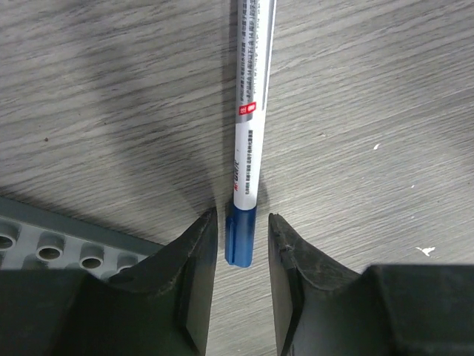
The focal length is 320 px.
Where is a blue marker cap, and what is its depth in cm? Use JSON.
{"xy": [241, 219], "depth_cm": 14.3}
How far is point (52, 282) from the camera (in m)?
0.034
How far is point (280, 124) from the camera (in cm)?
12.6
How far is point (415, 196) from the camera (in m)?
0.182
